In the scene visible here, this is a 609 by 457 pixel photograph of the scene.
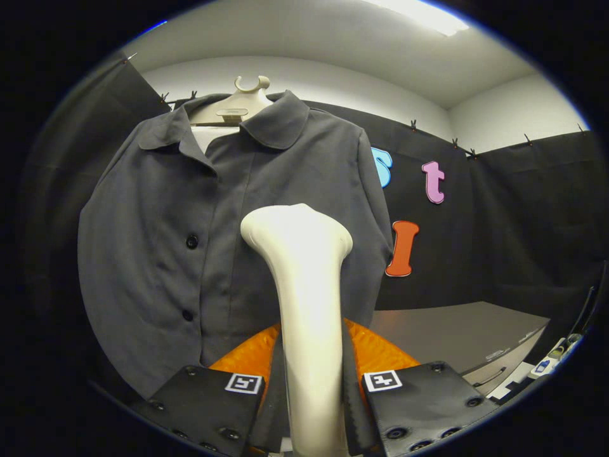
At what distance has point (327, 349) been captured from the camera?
0.297ft

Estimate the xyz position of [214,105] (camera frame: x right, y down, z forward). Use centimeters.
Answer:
(-16.8, -26.0, 28.9)

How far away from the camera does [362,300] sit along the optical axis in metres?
0.218

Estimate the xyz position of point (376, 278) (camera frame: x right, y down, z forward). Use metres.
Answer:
(0.081, 0.065, 0.220)

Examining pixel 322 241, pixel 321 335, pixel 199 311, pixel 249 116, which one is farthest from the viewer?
pixel 249 116

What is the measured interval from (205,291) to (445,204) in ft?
4.631

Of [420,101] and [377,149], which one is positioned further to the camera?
[420,101]

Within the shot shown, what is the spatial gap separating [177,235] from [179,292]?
7.9 cm

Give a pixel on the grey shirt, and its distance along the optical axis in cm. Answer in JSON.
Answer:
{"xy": [170, 216], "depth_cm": 22.0}

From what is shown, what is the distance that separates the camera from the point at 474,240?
1140 mm

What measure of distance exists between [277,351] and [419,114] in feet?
9.768

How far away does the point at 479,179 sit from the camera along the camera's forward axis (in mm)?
1147

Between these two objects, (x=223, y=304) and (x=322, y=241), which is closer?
(x=322, y=241)

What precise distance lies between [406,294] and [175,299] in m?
1.173

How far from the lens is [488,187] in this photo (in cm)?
106.0

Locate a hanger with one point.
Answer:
(236, 105)

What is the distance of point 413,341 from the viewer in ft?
1.013

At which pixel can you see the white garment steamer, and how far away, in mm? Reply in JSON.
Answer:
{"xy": [303, 304], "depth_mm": 109}

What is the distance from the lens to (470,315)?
401mm

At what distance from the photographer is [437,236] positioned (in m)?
1.100
